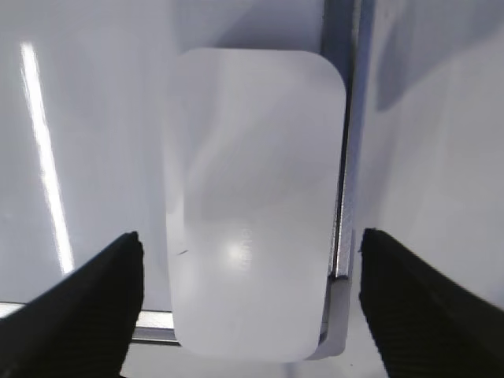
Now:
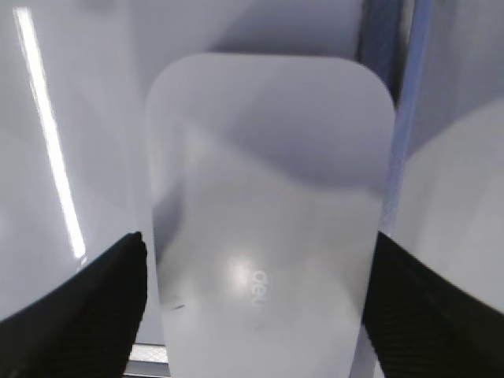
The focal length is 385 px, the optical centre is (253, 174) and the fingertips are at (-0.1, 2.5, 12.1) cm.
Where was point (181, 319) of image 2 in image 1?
[185, 265]
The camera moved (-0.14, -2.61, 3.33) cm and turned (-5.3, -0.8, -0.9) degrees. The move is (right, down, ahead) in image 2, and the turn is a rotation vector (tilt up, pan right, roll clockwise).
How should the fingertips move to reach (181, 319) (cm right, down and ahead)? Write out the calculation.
Same point in image 1: (185, 265)
Lens distortion: small
Corrected for the turn = (185, 265) rotated by (5.3, 0.8, 0.9) degrees = (191, 227)
Disparity in y = 227 - 319 = -92 px
Pixels from centre = 227 - 174 = 53 px
Depth = (focal length · move down - pixels from centre · move ahead) / disparity = (385 · (-2.61) - 53 · 3.33) / (-92) = (-1004.85 - 176.49) / (-92) = -1181.34 / (-92) = 12.8 cm
Right of the camera = (x - centre x) · depth / focal length = (181 - 253) · 12.8 / 385 = -2.4 cm
Down from the camera = (y - centre y) · depth / focal length = (319 - 174) · 12.8 / 385 = 4.8 cm
From the fingertips = (right, down, depth) - fingertips = (-2.4, 4.8, 12.8) - (-0.1, 2.5, 12.1) = (-2.3, 2.3, 0.7) cm
Between the fingers? no
